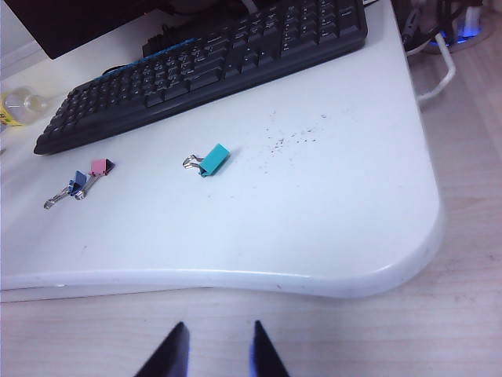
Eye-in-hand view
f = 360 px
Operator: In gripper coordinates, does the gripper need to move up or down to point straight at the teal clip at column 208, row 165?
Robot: Move the gripper down.
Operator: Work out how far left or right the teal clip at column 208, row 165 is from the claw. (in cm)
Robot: Best guess: 3.2 cm left.
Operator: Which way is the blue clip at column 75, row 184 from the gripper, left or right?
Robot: Hmm, left.
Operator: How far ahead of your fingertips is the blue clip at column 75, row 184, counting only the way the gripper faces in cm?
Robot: 24.5 cm ahead.
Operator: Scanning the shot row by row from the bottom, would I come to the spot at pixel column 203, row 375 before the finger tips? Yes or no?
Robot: Yes.
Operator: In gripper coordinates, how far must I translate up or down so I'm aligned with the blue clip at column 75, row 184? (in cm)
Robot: The gripper should go 10.6 cm down.
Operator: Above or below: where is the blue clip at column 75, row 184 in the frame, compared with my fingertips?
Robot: The blue clip at column 75, row 184 appears above the fingertips in the frame.
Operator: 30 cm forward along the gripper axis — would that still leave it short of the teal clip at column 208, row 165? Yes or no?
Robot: no
